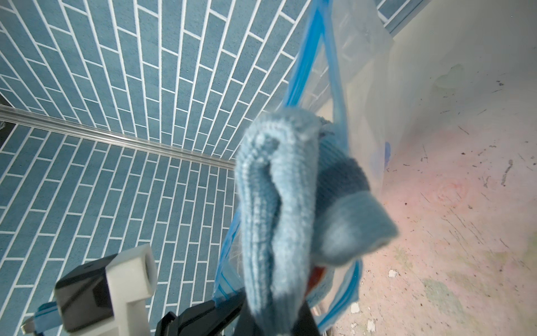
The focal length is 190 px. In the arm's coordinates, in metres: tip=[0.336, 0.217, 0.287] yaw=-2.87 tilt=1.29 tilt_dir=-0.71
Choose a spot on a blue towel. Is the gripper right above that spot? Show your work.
Blue towel: at (276, 203)
Going straight down, the gripper lands at: (495, 280)
Error right in the image: about 0.039 m (measured parallel to the ground, though from here the point appears left of the landing spot)
Error up in the image: about 0.023 m
Image right, in the arm's axes = (cos(yaw), sin(yaw)) = (cos(-2.87), sin(-2.87)) = (-0.963, -0.268)
Image up, in the arm's axes = (-sin(yaw), cos(yaw)) = (0.268, -0.963)
Move = error right * image right + error up * image up = 0.039 * (-0.963, -0.268) + 0.023 * (0.268, -0.963) = (-0.031, -0.033) m
New position = tip + move = (0.336, 0.217) + (-0.031, -0.033) = (0.305, 0.184) m
Distance to move = sqrt((-0.031)^2 + (-0.033)^2) = 0.045 m
Lined up (within 0.02 m)? 0.045 >= 0.02, so no
